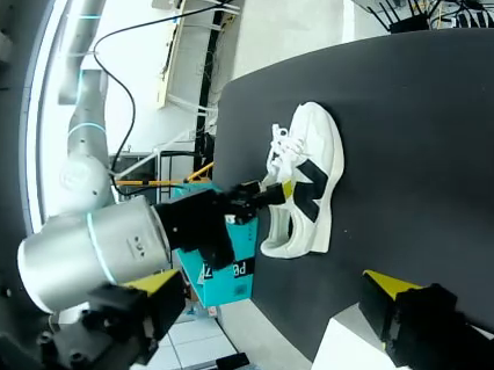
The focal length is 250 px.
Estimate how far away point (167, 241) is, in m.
0.261
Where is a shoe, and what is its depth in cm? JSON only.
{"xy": [307, 151], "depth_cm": 40.7}
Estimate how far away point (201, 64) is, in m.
3.163
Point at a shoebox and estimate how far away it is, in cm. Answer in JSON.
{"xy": [223, 287], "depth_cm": 65.2}
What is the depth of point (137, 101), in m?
2.761
